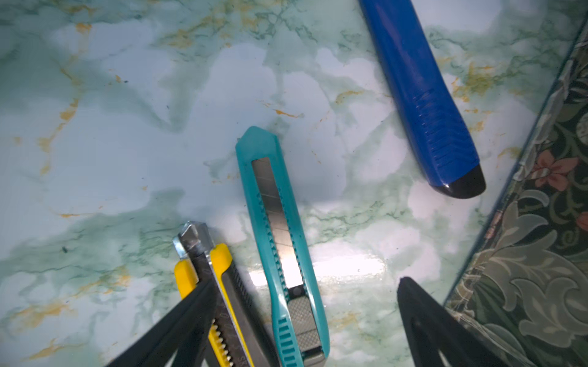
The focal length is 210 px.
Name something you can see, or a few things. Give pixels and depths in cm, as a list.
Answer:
- teal art knife [279,242]: 11.8 cm
- blue knife [423,105]: 12.2 cm
- yellow-black knife [223,285]: 11.4 cm

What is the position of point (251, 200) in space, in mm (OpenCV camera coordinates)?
(-28, 14, 113)

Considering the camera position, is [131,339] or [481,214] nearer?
[131,339]

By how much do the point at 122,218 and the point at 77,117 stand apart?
0.053 metres

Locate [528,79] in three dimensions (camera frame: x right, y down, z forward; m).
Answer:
(0.159, -0.062, 0.146)

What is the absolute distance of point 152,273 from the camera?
12.1 cm

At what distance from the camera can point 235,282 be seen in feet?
0.390

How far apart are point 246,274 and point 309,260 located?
0.138 feet

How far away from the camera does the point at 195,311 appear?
79 millimetres

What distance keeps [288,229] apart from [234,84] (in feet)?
0.268

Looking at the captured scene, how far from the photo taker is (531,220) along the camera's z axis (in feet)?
0.460

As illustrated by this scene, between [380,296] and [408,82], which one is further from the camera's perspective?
[380,296]

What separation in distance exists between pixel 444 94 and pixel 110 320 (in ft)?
0.766

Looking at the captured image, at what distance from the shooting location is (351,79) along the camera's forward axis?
124 millimetres

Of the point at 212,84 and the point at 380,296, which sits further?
the point at 380,296

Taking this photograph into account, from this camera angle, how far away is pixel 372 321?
153 millimetres

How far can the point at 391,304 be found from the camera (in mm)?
153

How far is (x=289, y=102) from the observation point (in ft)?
0.394
